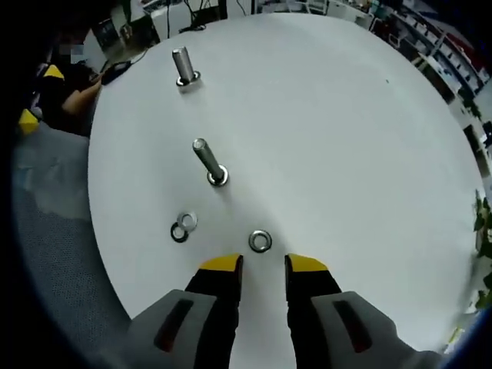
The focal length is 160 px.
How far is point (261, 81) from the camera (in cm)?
18.9
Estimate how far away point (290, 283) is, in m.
0.07
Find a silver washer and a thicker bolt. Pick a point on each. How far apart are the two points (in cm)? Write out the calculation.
Silver washer: at (260, 241), depth ≈ 12.9 cm
Thicker bolt: at (182, 66), depth ≈ 14.9 cm
Difference across the image ≈ 21.7 cm
Depth difference = 14.9 − 12.9 = 2.0 cm
Distance = √(difference across the image² + depth difference²) = √(21.7² + 2.0²) = 21.8 cm
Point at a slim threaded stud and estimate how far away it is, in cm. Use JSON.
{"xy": [207, 160], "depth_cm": 10.6}
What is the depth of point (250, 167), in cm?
14.9
